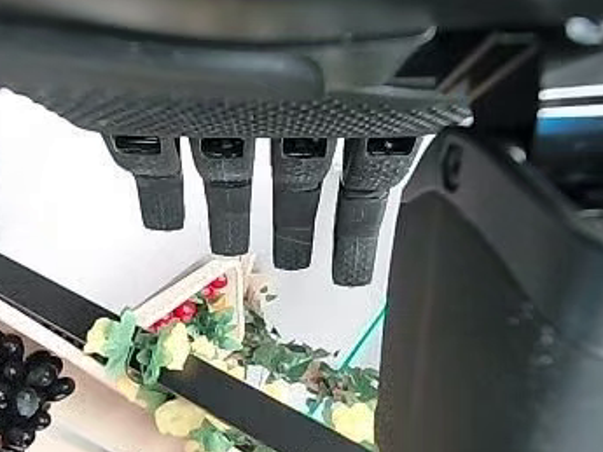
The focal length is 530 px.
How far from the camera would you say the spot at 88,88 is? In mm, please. Approximately 65 mm.
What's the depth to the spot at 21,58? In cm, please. Estimated at 5.7 cm.
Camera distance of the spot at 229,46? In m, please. Roughly 0.056 m.
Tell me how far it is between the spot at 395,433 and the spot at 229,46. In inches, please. I'd say 2.2 in.
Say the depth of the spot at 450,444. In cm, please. Around 6.1 cm.
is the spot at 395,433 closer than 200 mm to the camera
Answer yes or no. Yes
